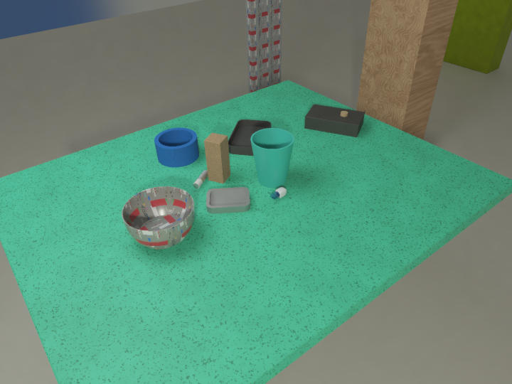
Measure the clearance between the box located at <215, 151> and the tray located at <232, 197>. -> around 3.4cm
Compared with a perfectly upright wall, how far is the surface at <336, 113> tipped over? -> around 90°
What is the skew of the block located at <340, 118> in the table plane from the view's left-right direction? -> around 23°
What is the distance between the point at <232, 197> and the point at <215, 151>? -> around 9.8cm
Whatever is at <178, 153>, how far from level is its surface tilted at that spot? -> around 90°
